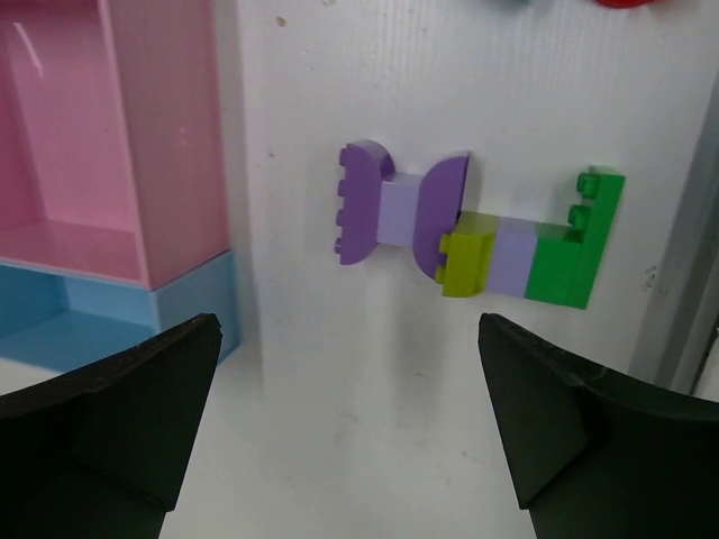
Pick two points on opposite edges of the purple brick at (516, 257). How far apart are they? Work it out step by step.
Actual span ≈ 1.8 cm
Edges: (493, 253), (532, 260)
Span in the image = √((532 - 493)² + (260 - 253)²) = 40 px
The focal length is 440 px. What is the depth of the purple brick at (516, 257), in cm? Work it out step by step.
Depth = focal length · actual span / span in the image = 440 · 1.8 / 40 = 19.8 cm
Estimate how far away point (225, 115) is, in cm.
26.1
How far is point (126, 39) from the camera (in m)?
0.191
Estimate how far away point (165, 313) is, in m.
0.237
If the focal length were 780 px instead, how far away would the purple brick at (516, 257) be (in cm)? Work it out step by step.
Depth = focal length · actual span / span in the image = 780 · 1.8 / 40 = 35.1 cm
